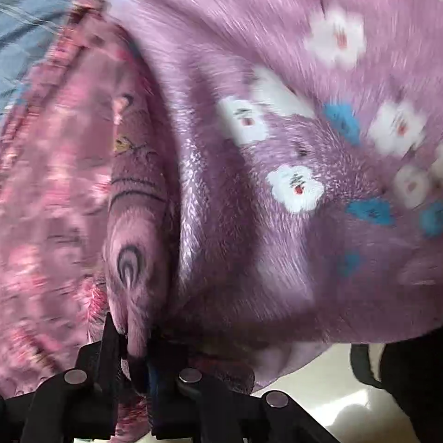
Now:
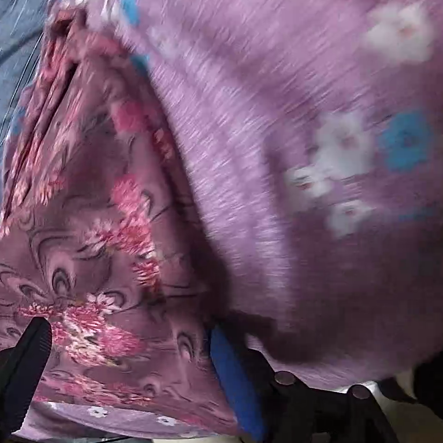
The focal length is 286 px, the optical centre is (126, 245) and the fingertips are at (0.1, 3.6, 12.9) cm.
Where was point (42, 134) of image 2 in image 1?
[41, 108]
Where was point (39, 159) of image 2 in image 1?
[34, 129]
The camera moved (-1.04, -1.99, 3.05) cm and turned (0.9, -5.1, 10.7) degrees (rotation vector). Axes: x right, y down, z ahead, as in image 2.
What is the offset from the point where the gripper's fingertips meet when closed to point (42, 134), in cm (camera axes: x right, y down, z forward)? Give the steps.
In image 1: (41, 108)
Lens distortion: too large to triangulate
Depth by eye ≈ 27.1 cm
Right of the camera ≈ -8.7 cm
Down from the camera ≈ -11.5 cm
From the fingertips = (right, down, depth) - fingertips = (-8.7, -11.5, 27.1) - (0.1, 3.6, 12.9) = (-8.8, -15.1, 14.2) cm
Would the fingertips close on that exact spot? no
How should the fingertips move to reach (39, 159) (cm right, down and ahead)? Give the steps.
In image 1: (34, 129)
Lens distortion: too large to triangulate
Depth by eye ≈ 25.9 cm
Right of the camera ≈ -8.4 cm
Down from the camera ≈ -8.4 cm
From the fingertips = (right, down, depth) - fingertips = (-8.4, -8.4, 25.9) - (0.1, 3.6, 12.9) = (-8.5, -12.0, 13.0) cm
Would the fingertips close on that exact spot? no
